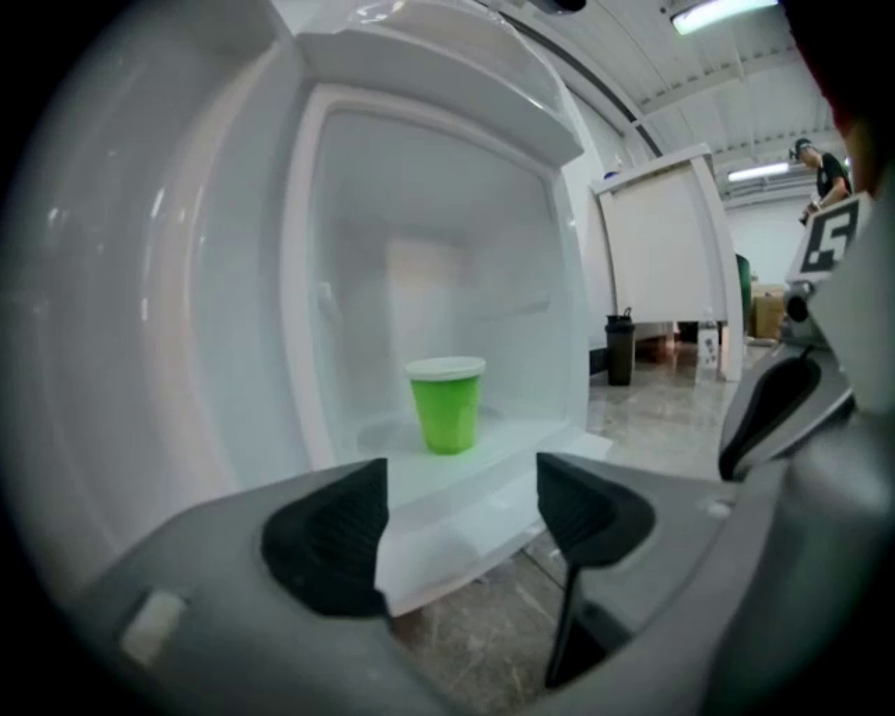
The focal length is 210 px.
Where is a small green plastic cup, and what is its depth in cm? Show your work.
Location: (448, 407)
Endpoints: (416, 406), (478, 406)
Span in the image = 478 - 416 = 62 px
True span ≈ 5.1 cm
Distance = focal length * true span / span in the image = 210 * 5.1 / 62 = 17.3 cm
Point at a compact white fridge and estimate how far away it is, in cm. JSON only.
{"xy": [418, 183], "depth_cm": 19.0}
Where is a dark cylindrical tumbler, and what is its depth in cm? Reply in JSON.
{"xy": [623, 347], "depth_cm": 49.4}
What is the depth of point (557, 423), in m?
0.210
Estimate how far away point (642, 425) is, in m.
0.286
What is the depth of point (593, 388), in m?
0.510
